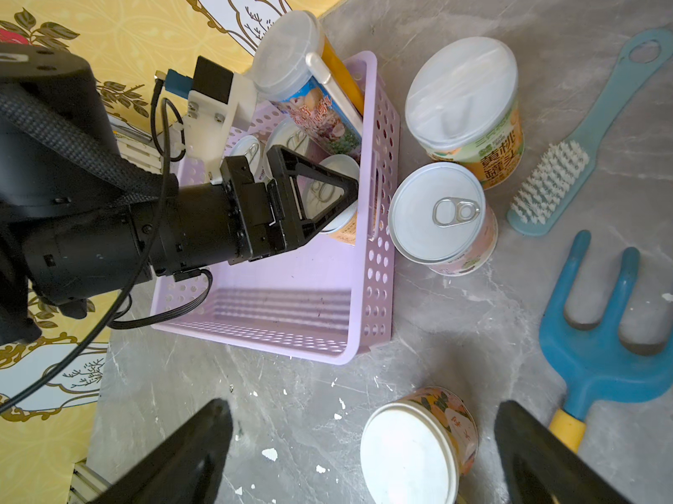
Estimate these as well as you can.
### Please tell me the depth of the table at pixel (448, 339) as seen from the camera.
0.246 m

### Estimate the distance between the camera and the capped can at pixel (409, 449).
0.178 m

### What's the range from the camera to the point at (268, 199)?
0.209 m

